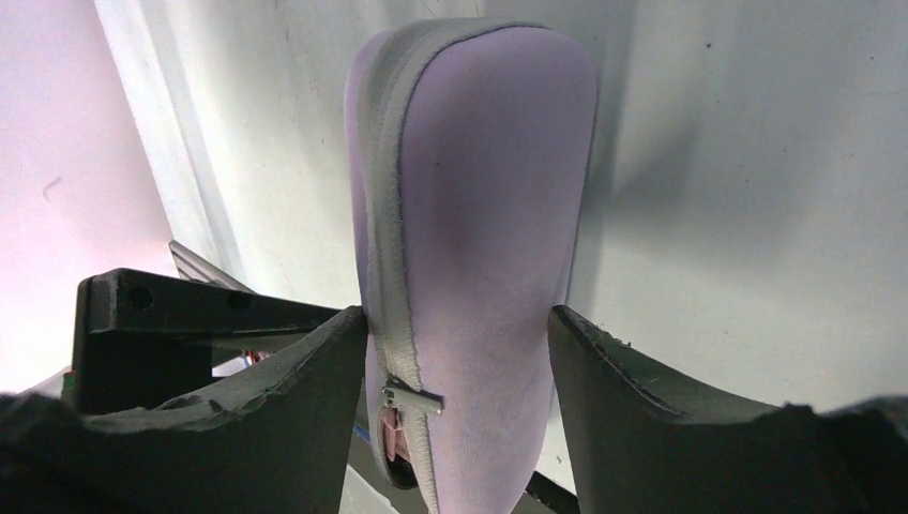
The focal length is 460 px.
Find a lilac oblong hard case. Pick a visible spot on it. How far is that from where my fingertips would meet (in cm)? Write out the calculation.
Where the fingertips would meet: pixel (456, 312), depth ≈ 14.9 cm
Lilac oblong hard case: pixel (471, 106), depth ≈ 9.6 cm
Forward = object depth - fingertip depth = 9.6 - 14.9 = -5.3 cm
Right of the fingertips ≈ 0.3 cm
Down from the fingertips ≈ -4.9 cm
Distance = sqrt(forward^2 + right^2 + down^2) = sqrt((-5.3)^2 + 0.3^2 + (-4.9)^2) = 7.2 cm
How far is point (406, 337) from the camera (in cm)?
12.1
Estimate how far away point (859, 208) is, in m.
0.100
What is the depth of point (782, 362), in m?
0.123
